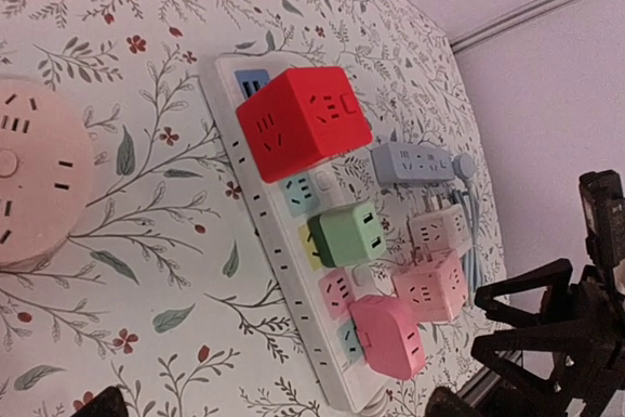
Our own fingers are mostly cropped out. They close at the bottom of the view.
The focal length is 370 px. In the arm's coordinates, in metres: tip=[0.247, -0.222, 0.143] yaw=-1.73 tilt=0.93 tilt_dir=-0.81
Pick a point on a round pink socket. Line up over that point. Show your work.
Round pink socket: at (13, 157)
Spot straight below the gripper: (124, 357)
Error right in the image ≈ -0.081 m
Error up in the image ≈ 0.098 m
Image right, in the arm's axes = (cos(yaw), sin(yaw)) = (cos(-1.73), sin(-1.73)) = (-0.159, -0.987)
Image up, in the arm's axes = (-sin(yaw), cos(yaw)) = (0.987, -0.159)
Move = error right * image right + error up * image up = -0.081 * (-0.159, -0.987) + 0.098 * (0.987, -0.159) = (0.110, 0.064) m
Target = tip + move = (0.247, -0.222) + (0.110, 0.064) = (0.357, -0.158) m
Length of the move = sqrt(0.110^2 + 0.064^2) = 0.127 m
Lined up before the move (within 0.02 m)? 0.127 >= 0.02, so no
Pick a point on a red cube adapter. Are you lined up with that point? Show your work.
Red cube adapter: at (304, 119)
Spot straight below the gripper: (124, 357)
Error right in the image ≈ 0.065 m
Error up in the image ≈ 0.139 m
Image right, in the arm's axes = (cos(yaw), sin(yaw)) = (cos(-1.73), sin(-1.73)) = (-0.159, -0.987)
Image up, in the arm's axes = (-sin(yaw), cos(yaw)) = (0.987, -0.159)
Move = error right * image right + error up * image up = 0.065 * (-0.159, -0.987) + 0.139 * (0.987, -0.159) = (0.127, -0.086) m
Target = tip + move = (0.247, -0.222) + (0.127, -0.086) = (0.374, -0.308) m
Length of the move = sqrt(0.127^2 + (-0.086)^2) = 0.153 m
Lined up (within 0.02 m)? 0.153 >= 0.02, so no
